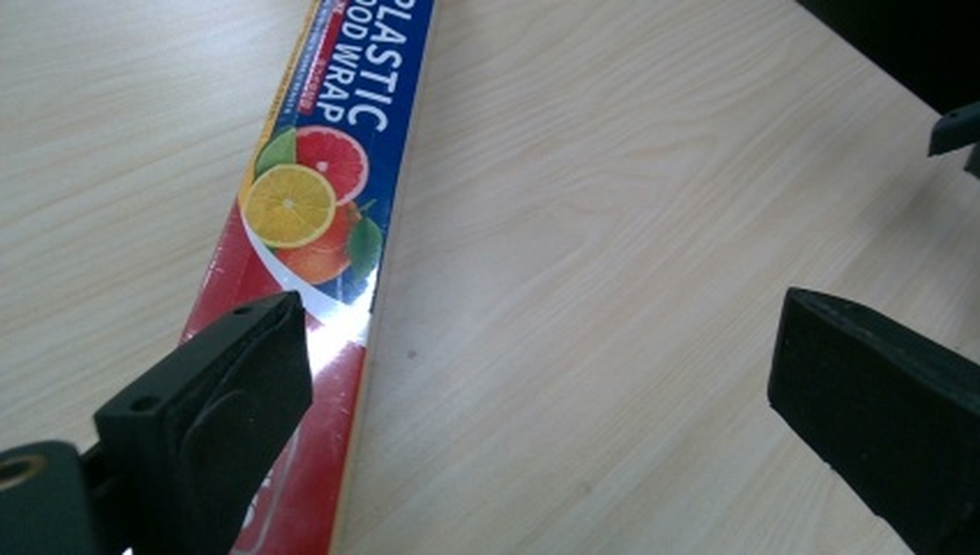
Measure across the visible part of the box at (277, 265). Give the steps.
Real span ≈ 5.0 cm
Edges: (215, 254), (376, 284)
Apparent span = √((376 - 215)² + (284 - 254)²) = 164 px
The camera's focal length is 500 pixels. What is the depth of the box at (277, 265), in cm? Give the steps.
Distance = focal length · real span / apparent span = 500 · 5.0 / 164 = 15.2 cm
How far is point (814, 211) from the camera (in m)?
0.290
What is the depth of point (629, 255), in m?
0.247
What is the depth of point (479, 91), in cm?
27.6
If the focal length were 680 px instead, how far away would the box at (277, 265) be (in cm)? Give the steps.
Distance = focal length · real span / apparent span = 680 · 5.0 / 164 = 20.7 cm
